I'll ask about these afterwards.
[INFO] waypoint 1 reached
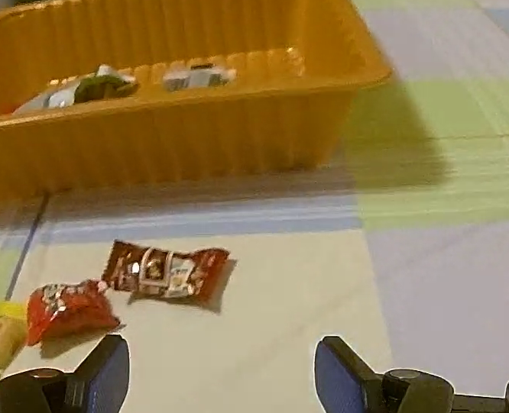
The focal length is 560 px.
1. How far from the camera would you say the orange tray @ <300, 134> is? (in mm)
287
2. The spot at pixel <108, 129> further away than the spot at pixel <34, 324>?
Yes
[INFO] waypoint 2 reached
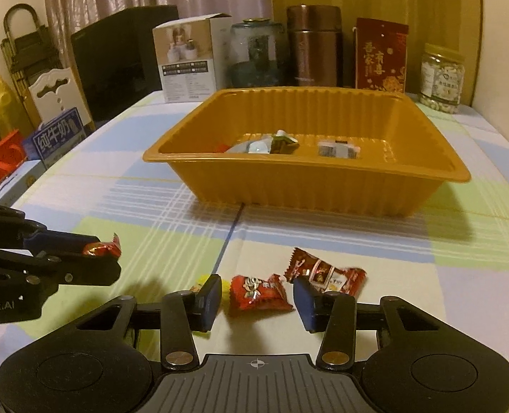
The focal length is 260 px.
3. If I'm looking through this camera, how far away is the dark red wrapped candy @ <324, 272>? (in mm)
164
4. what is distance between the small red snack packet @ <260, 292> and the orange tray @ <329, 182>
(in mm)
98
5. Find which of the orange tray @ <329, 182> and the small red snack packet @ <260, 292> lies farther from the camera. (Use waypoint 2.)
orange tray
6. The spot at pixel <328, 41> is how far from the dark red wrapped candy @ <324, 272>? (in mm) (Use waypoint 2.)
446
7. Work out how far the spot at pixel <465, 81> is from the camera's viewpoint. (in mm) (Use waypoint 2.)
442
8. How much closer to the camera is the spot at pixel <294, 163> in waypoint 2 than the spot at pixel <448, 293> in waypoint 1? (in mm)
54
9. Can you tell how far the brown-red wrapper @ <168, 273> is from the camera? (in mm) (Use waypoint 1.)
242
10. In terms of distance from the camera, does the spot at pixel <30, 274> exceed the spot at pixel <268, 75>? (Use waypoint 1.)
No
